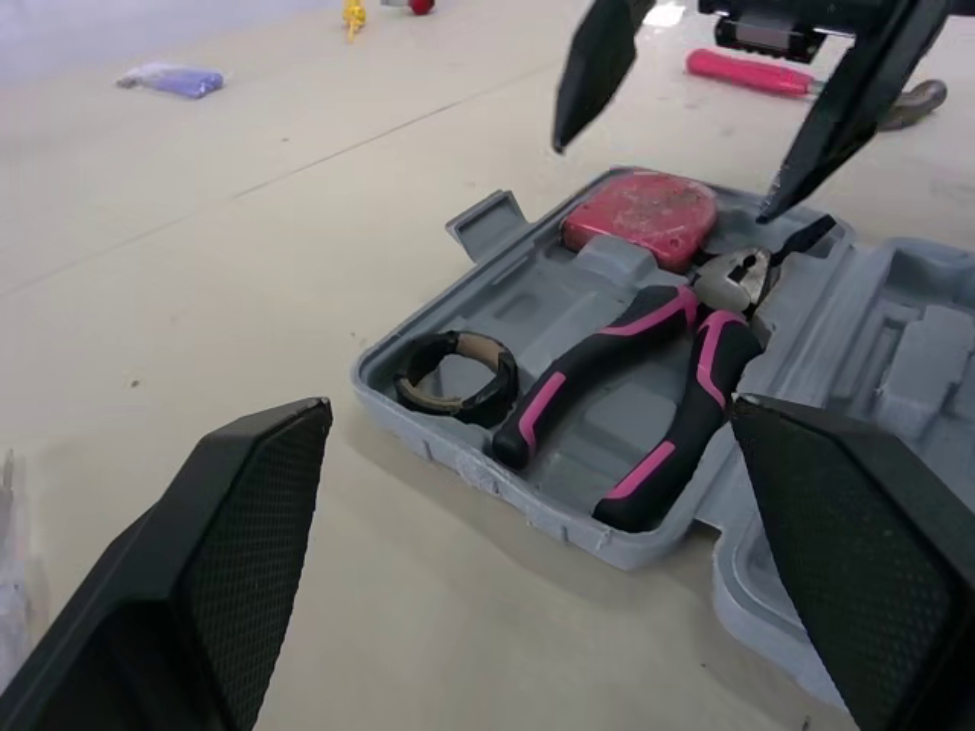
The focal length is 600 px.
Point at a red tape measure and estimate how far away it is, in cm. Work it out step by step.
Location: (640, 207)
Edges: (581, 203), (709, 231)
Size in the image = √((709 − 581)² + (231 − 203)²) = 131 px
Physical size ≈ 6.0 cm
Depth = focal length × physical size ÷ size in the image = 600 × 6.0 ÷ 131 = 27.5 cm
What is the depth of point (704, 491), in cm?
16.7
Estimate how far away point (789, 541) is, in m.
0.084
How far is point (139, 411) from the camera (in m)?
0.217
